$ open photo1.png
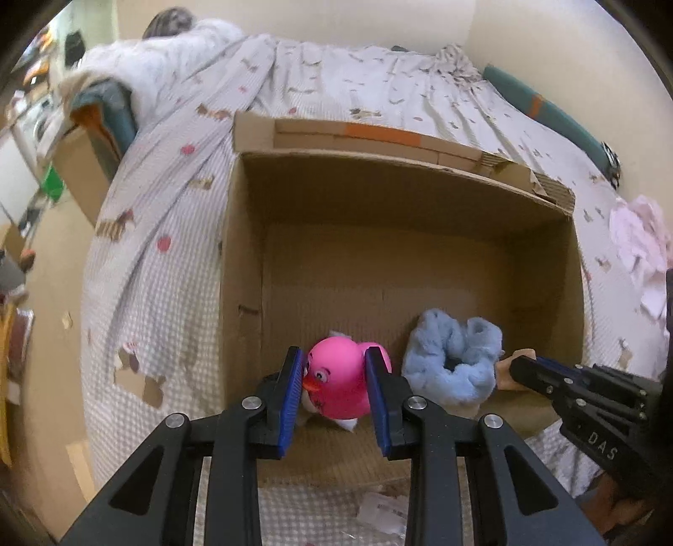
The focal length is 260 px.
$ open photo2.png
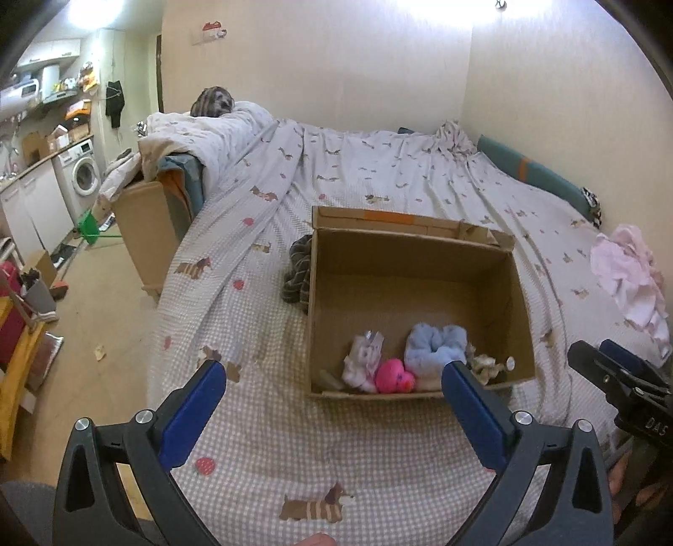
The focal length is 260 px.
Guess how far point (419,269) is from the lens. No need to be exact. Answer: 37 centimetres
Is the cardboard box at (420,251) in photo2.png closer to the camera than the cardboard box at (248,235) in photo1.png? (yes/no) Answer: No
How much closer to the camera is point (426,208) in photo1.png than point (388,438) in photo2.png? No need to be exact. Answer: 6 centimetres
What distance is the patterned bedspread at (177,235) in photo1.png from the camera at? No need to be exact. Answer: 27 centimetres
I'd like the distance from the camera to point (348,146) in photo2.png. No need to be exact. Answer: 104 centimetres
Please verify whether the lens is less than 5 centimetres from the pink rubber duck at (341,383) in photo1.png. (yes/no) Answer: No
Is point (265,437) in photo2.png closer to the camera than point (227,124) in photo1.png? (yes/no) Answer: Yes
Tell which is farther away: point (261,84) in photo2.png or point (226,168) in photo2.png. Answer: Point (261,84) in photo2.png
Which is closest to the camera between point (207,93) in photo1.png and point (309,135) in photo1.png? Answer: Point (309,135) in photo1.png
